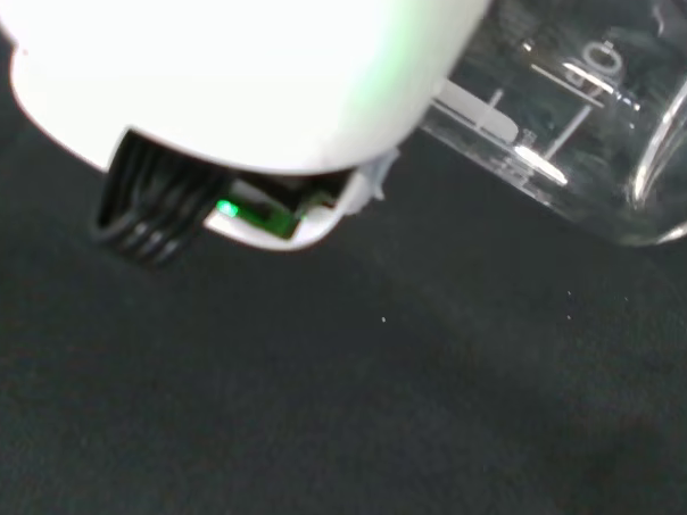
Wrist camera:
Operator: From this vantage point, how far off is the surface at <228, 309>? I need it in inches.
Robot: 9.1 inches
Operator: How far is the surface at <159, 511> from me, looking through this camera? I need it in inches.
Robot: 8.6 inches
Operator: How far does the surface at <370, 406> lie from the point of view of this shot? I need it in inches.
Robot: 8.7 inches
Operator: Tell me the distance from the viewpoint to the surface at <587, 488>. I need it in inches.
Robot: 8.3 inches
